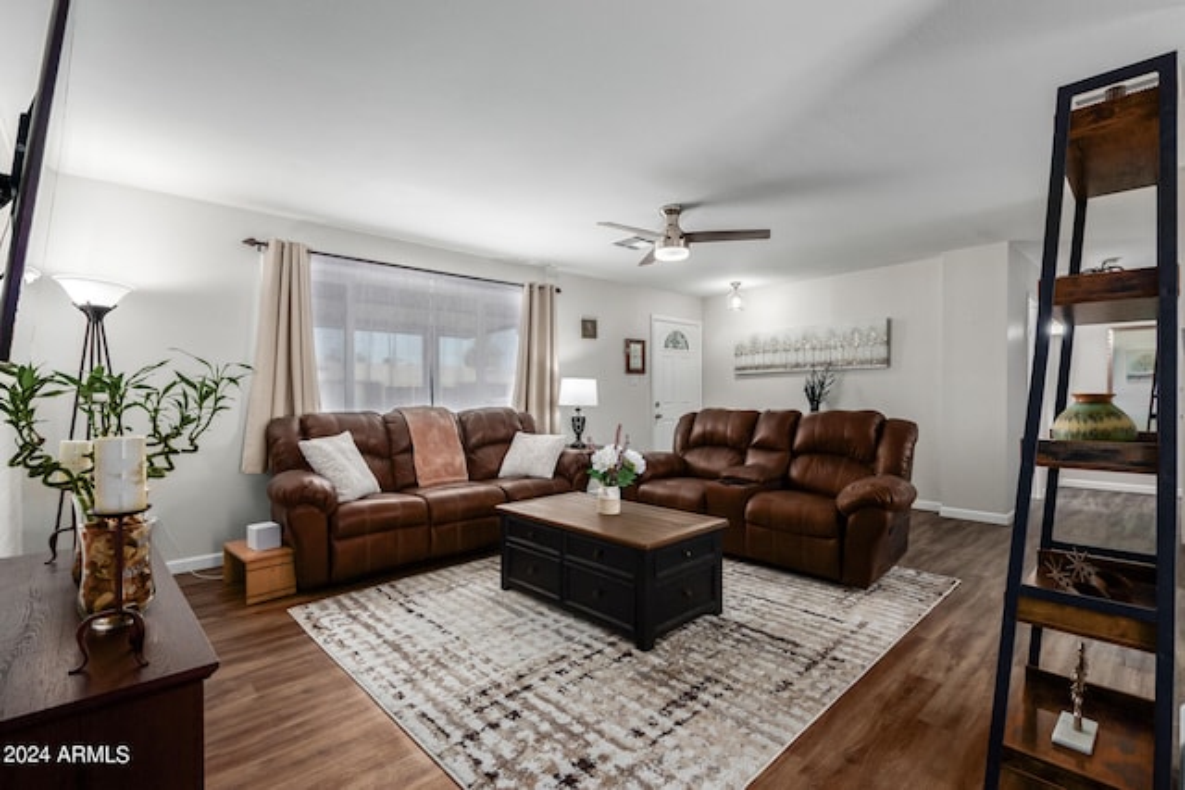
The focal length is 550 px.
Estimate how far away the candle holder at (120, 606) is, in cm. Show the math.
Edge pixels: (127, 513), (140, 668)
True size ≈ 32.9 cm
Size in pixels = sqrt((140 - 127)^2 + (668 - 513)^2) = 156 px
Depth = focal length * true size / size in pixels = 550 * 32.9 / 156 = 116.0 cm
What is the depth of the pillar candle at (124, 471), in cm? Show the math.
Edge pixels: (120, 436), (120, 514)
True size ≈ 15.7 cm
Size in pixels = 514 - 436 = 78 px
Depth = focal length * true size / size in pixels = 550 * 15.7 / 78 = 110.7 cm
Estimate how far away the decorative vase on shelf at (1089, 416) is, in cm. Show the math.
Edge pixels: (1050, 430), (1137, 429)
True size ≈ 23.0 cm
Size in pixels = sqrt((1137 - 1050)^2 + (430 - 429)^2) = 87 px
Depth = focal length * true size / size in pixels = 550 * 23.0 / 87 = 145.4 cm
